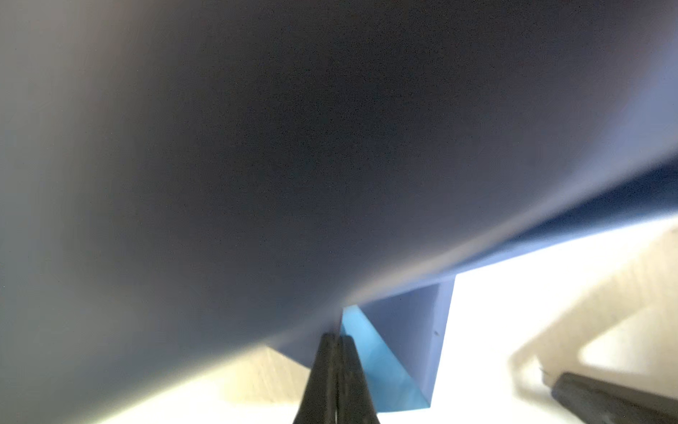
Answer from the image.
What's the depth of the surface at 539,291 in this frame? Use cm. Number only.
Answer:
9.6
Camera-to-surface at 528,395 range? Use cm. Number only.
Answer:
9.8
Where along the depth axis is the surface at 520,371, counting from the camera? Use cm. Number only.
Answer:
9.8
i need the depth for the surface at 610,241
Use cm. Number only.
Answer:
9.5
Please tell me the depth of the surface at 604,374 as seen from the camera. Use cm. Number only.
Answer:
9.8
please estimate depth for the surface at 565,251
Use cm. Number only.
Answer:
9.5
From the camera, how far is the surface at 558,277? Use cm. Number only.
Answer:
9.5
